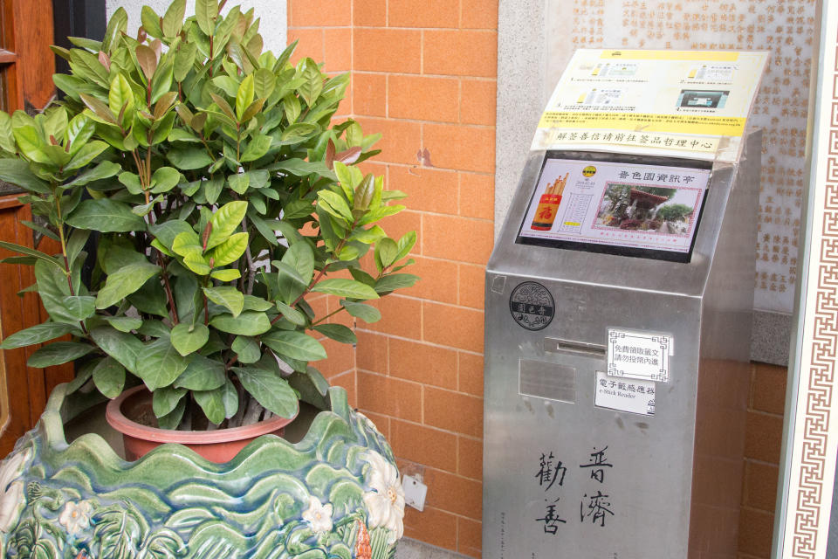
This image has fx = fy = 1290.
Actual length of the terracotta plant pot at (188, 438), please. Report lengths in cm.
32.9 cm.
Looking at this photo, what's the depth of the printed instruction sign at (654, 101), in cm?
282.5 cm.
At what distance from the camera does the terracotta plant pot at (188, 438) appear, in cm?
236.6 cm.
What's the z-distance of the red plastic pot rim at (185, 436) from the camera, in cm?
236.6 cm.
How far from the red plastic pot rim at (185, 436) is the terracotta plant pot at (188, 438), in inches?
0.3 in.
